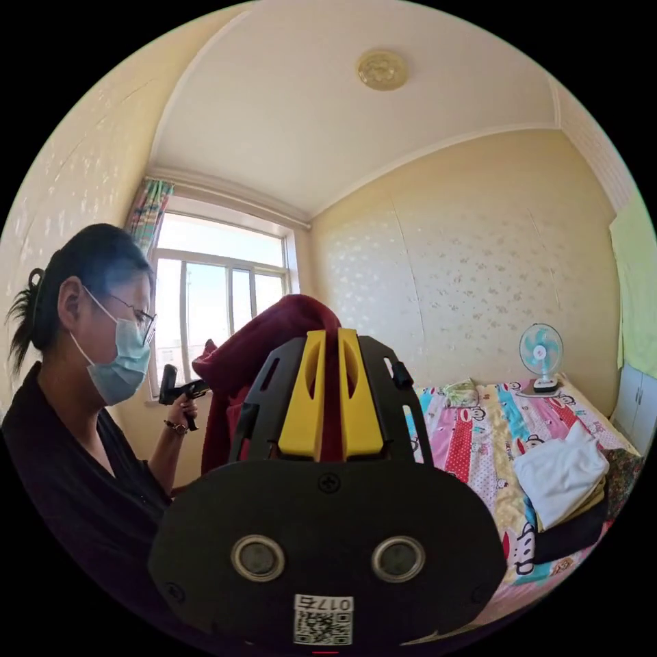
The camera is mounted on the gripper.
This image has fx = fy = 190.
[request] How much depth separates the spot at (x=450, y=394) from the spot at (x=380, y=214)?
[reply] Approximately 71 cm.
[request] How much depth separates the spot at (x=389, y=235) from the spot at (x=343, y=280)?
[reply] Approximately 50 cm.
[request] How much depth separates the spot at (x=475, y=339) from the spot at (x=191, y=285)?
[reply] Approximately 28 cm.
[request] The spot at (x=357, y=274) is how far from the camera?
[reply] Approximately 235 cm.
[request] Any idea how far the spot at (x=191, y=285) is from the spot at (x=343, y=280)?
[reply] Approximately 189 cm.
